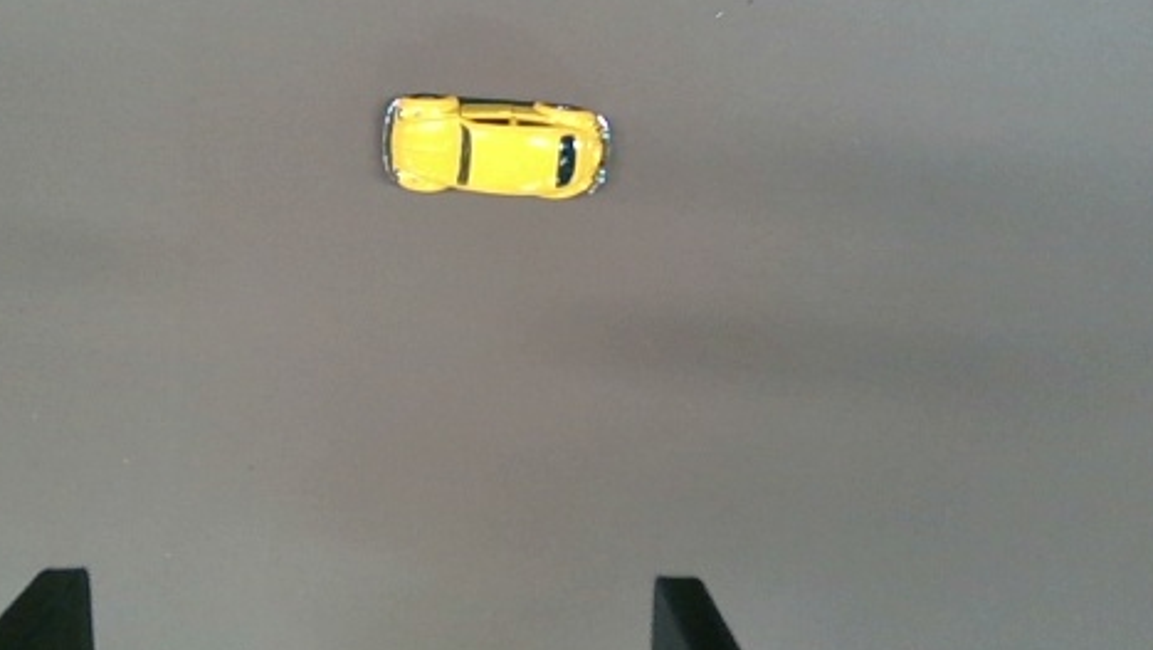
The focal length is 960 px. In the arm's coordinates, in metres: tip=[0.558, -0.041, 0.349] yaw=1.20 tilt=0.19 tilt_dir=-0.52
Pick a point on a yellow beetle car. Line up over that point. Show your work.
Yellow beetle car: pixel (445, 144)
Spot straight below the gripper: (432, 173)
Gap right in the image: about 0.006 m
Gap up in the image: about 0.014 m
Image right, in the arm's axes = (cos(yaw), sin(yaw)) = (cos(1.20), sin(1.20)) = (0.362, 0.932)
Image up, in the arm's axes = (-sin(yaw), cos(yaw)) = (-0.932, 0.362)
Move = gap right * image right + gap up * image up = 0.006 * (0.362, 0.932) + 0.014 * (-0.932, 0.362) = (-0.011, 0.011) m
Goal = tip + move = (0.558, -0.041) + (-0.011, 0.011) = (0.547, -0.030) m
Distance to move = sqrt((-0.011)^2 + 0.011^2) = 0.016 m
Already lined up (within 0.02 m)? 0.016 < 0.02, so yes
